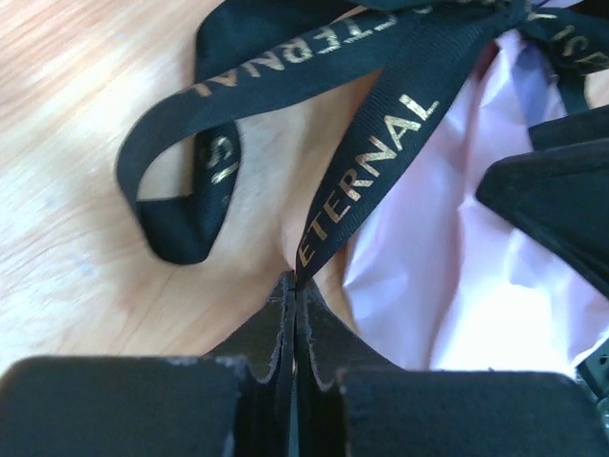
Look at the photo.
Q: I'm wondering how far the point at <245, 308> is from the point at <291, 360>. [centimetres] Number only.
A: 7.1
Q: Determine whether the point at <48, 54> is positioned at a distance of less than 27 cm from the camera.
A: yes
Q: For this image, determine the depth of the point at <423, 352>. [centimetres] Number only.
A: 13.2
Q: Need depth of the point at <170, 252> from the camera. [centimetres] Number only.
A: 12.2
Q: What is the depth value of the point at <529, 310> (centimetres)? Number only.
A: 12.5
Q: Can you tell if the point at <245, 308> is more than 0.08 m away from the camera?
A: yes
